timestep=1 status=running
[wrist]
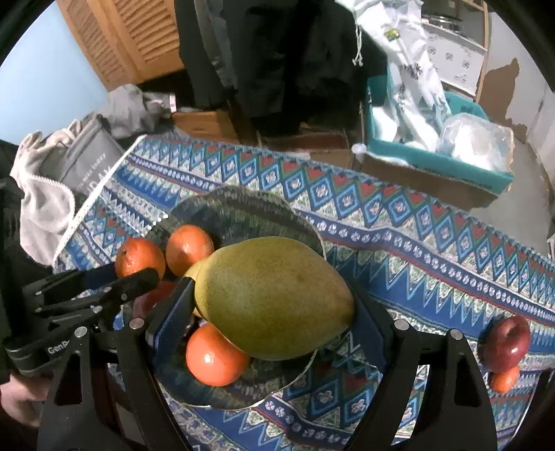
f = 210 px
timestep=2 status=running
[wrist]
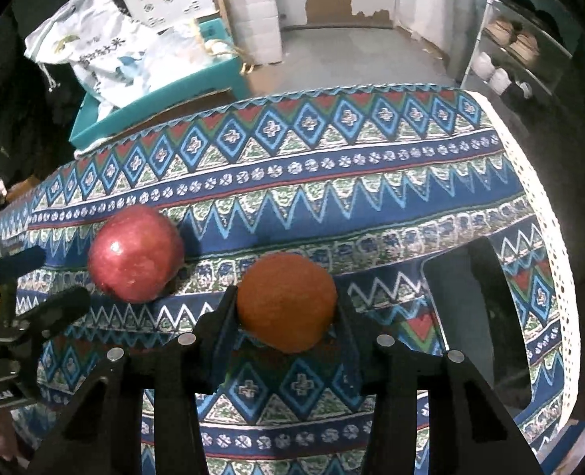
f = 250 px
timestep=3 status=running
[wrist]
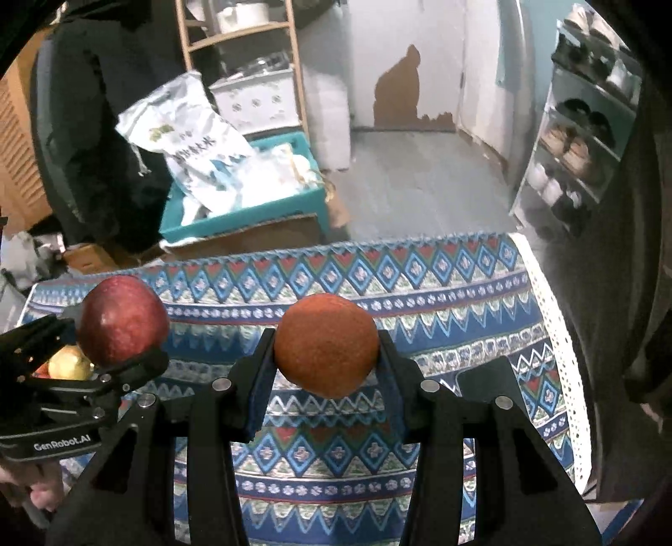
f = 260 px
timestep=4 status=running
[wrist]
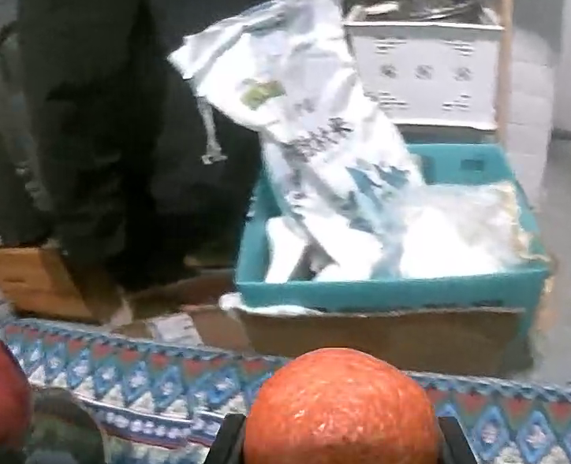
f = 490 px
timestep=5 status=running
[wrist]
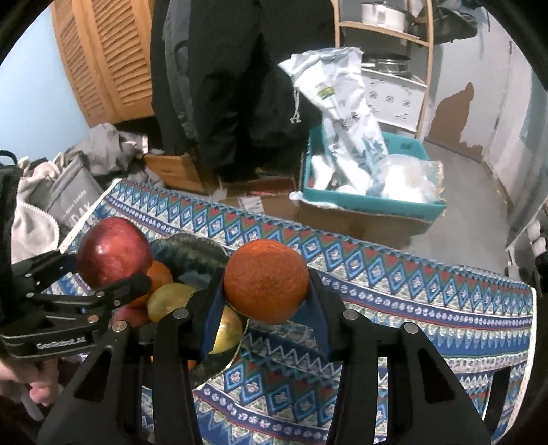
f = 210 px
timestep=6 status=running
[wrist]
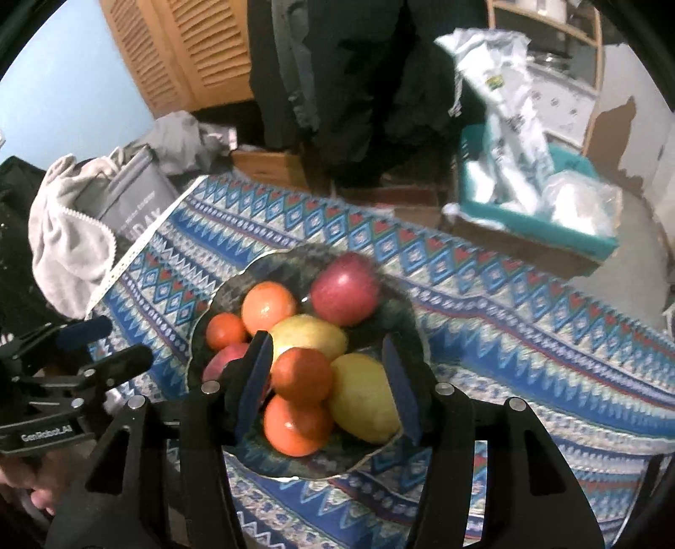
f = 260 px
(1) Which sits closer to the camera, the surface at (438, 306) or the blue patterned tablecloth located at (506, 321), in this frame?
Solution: the blue patterned tablecloth located at (506, 321)
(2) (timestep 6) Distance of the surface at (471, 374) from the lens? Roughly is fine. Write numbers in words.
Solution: twenty centimetres
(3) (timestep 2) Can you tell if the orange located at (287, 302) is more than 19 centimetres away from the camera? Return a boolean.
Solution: false
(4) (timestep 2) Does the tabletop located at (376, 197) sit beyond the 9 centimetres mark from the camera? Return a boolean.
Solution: true
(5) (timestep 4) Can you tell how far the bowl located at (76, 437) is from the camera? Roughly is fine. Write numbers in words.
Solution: thirty-eight centimetres
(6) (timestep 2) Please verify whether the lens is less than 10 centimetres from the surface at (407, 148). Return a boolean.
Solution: false
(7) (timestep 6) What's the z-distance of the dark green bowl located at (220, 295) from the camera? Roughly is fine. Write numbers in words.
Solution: twenty-nine centimetres
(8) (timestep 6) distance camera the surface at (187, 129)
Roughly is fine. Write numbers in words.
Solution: sixty-five centimetres
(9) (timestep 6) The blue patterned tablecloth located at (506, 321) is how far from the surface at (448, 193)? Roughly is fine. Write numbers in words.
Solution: thirty-eight centimetres
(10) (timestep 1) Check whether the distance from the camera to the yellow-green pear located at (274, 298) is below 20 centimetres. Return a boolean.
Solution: true
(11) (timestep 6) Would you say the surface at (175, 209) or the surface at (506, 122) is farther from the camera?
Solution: the surface at (175, 209)
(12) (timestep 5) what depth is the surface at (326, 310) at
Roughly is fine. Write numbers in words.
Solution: eight centimetres
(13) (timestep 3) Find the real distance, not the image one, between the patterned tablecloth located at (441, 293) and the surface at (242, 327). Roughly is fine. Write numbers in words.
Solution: twenty-five centimetres
